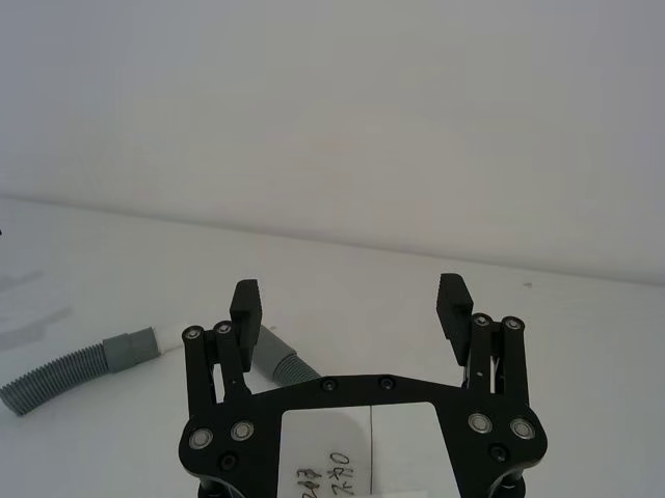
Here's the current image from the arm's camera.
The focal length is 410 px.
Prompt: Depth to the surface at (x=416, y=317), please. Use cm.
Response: 43.1 cm

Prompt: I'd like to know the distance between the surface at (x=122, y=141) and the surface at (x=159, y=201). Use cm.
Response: 9.3 cm

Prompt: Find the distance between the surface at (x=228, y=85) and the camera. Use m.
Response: 0.477 m

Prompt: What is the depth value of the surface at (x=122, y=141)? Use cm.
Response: 53.7 cm

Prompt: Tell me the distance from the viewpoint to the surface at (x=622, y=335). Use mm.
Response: 410 mm

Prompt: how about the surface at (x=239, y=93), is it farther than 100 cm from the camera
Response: nope

